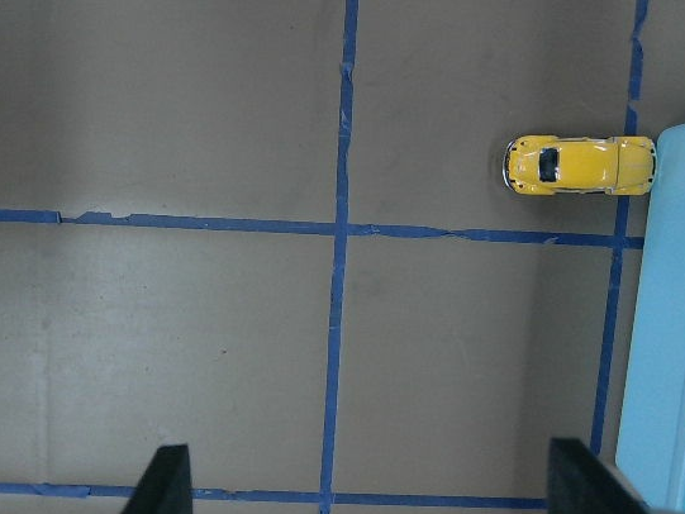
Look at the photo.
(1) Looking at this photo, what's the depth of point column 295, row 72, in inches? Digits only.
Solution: 18.7
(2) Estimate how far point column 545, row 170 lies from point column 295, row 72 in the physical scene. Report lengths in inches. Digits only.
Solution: 8.4
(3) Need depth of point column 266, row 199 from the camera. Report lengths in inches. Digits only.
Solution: 19.2
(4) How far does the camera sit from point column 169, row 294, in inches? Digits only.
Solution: 19.4
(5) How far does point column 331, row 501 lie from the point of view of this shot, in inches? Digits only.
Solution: 20.9
